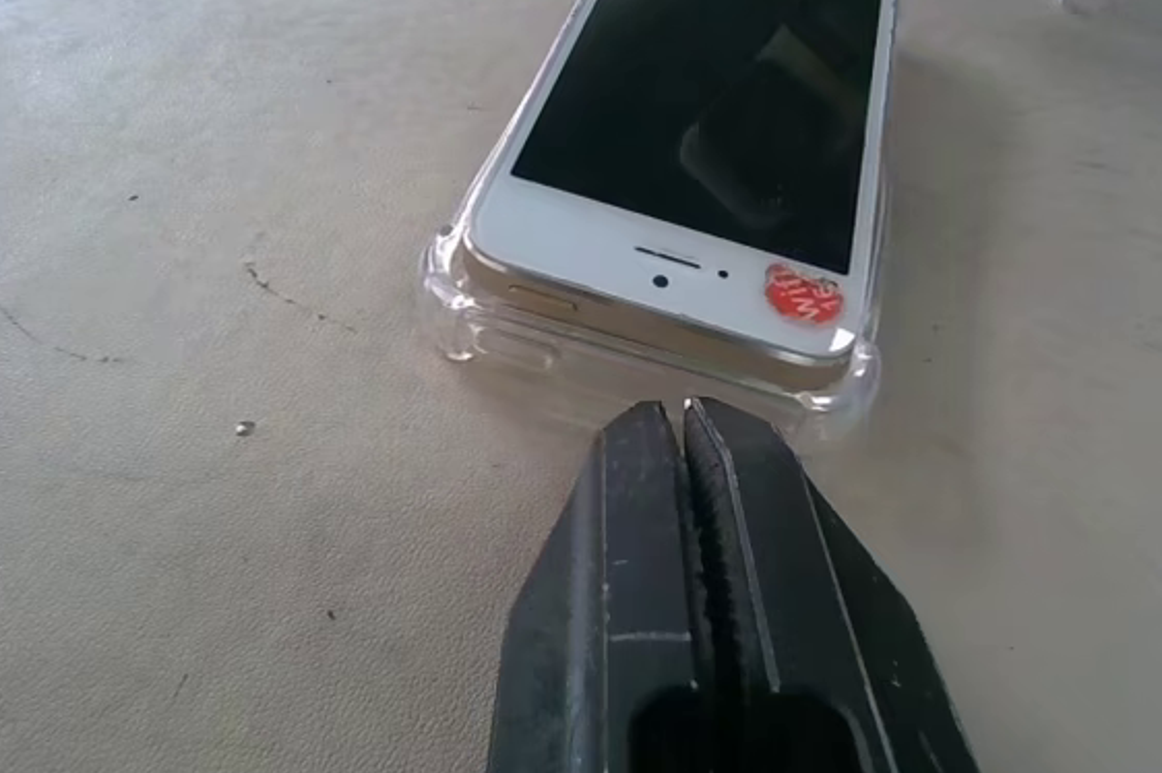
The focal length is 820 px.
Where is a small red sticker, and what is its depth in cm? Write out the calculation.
Location: (813, 300)
Endpoints: (765, 284), (839, 309)
Span in the image = sqrt((839 - 765)^2 + (309 - 284)^2) = 78 px
Physical span ≈ 1.1 cm
Depth = focal length * physical span / span in the image = 820 * 1.1 / 78 = 11.6 cm
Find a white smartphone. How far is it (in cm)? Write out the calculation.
Location: (652, 120)
Endpoints: (540, 70), (880, 168)
Span in the image = sqrt((880 - 540)^2 + (168 - 70)^2) = 354 px
Physical span ≈ 5.7 cm
Depth = focal length * physical span / span in the image = 820 * 5.7 / 354 = 13.2 cm
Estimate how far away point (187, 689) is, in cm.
8.1
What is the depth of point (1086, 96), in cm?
16.7
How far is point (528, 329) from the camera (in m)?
0.108
